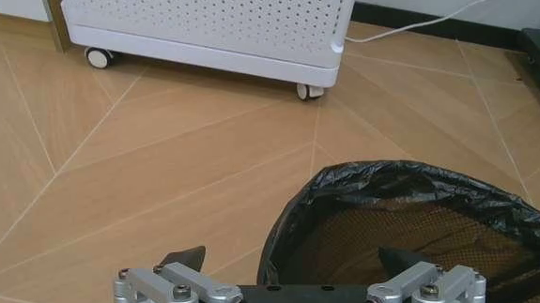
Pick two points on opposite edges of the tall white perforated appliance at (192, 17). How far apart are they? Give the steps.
Real size ≈ 56.1 cm
Endpoints: (65, 17), (349, 17)
Apparent size = 349 − 65 = 284 px
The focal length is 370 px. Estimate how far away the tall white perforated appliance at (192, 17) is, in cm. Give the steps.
Depth = focal length × real size ÷ apparent size = 370 × 56.1 ÷ 284 = 73.1 cm
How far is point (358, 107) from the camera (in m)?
0.827
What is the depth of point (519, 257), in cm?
28.6
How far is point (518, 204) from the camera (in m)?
0.282
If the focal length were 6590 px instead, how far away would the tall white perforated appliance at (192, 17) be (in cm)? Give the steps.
Depth = focal length × real size ÷ apparent size = 6590 × 56.1 ÷ 284 = 1301.8 cm
